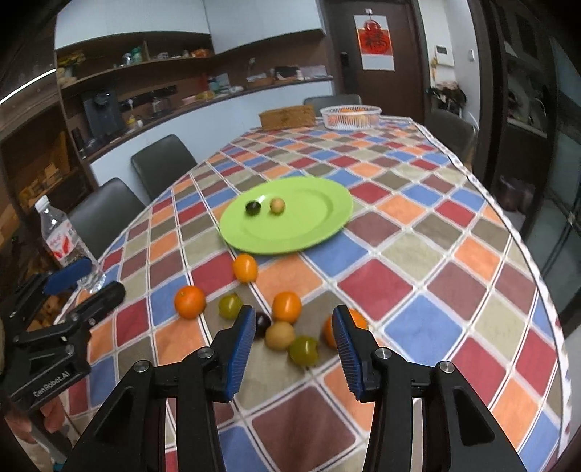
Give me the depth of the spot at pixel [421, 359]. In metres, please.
~0.17 m
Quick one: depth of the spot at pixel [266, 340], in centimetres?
~20 cm
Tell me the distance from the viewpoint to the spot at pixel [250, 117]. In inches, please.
~73 in
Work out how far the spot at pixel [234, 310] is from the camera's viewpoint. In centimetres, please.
~23 cm
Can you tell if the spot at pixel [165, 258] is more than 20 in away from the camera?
No
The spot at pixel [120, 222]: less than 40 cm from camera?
No
